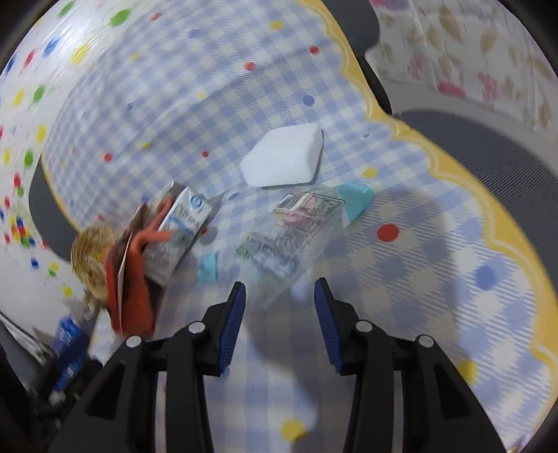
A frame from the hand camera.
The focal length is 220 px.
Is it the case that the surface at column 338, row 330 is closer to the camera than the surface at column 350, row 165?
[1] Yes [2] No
1
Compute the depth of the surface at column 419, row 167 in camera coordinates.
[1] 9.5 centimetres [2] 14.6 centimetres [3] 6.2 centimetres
2
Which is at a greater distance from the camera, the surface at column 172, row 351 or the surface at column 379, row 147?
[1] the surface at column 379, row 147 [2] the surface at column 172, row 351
1
